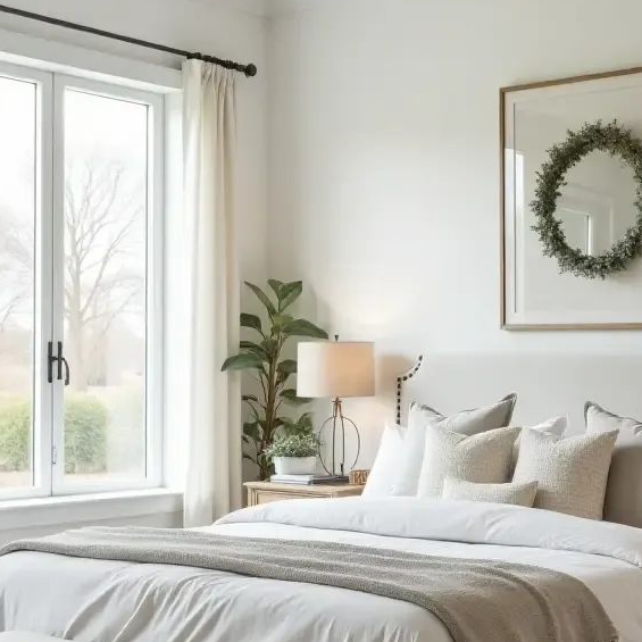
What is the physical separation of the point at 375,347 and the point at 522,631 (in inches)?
118

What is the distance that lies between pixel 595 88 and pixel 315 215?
1.66 metres

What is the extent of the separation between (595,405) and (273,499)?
1583 mm

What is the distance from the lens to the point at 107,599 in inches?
143

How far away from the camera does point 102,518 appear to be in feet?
19.1

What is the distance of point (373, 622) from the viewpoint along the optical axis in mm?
3022

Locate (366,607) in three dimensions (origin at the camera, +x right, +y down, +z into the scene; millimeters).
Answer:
(107, 678, 3087)

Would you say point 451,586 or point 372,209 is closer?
point 451,586

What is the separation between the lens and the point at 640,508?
4.31m

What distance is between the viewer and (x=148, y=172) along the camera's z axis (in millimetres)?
6268

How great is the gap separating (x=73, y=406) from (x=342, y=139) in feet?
5.77

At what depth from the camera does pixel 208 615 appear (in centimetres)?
336

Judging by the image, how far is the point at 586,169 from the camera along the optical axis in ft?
17.2

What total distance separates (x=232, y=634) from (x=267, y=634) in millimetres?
119

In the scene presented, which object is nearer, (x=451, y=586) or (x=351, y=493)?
(x=451, y=586)

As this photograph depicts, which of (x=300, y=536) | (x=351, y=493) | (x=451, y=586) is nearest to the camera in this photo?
(x=451, y=586)

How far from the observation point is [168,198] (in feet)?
20.7

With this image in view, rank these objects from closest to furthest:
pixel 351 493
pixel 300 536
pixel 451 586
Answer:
1. pixel 451 586
2. pixel 300 536
3. pixel 351 493

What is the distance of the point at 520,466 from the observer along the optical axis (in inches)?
176

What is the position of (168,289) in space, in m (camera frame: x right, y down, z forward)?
(-0.71, -0.15, 6.25)

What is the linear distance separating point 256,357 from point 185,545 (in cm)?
237

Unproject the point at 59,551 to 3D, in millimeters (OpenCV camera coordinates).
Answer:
(-782, 693, 3983)
